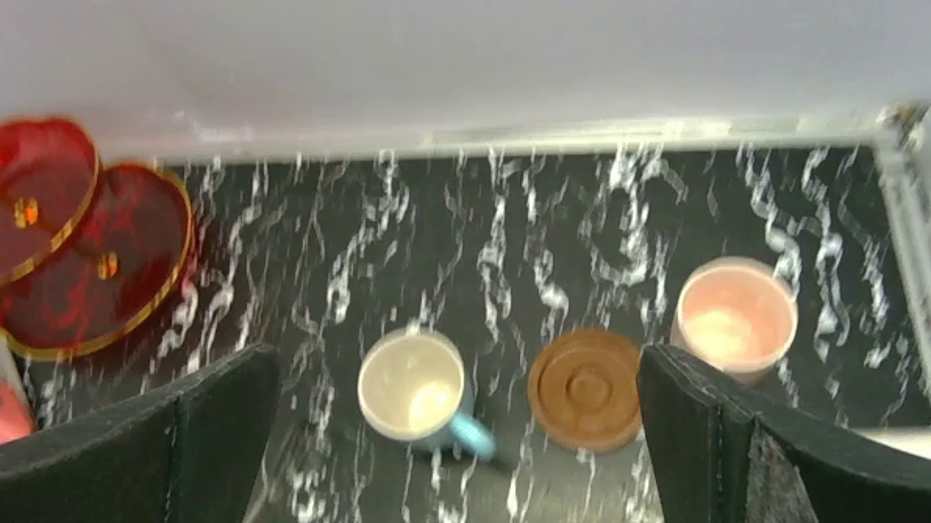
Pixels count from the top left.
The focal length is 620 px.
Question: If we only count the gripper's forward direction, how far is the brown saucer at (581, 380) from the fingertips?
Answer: 7.8 inches

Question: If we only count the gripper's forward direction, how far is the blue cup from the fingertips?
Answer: 6.6 inches

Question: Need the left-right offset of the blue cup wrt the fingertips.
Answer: Left by 1.9 inches

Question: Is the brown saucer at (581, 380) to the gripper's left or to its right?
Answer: Right

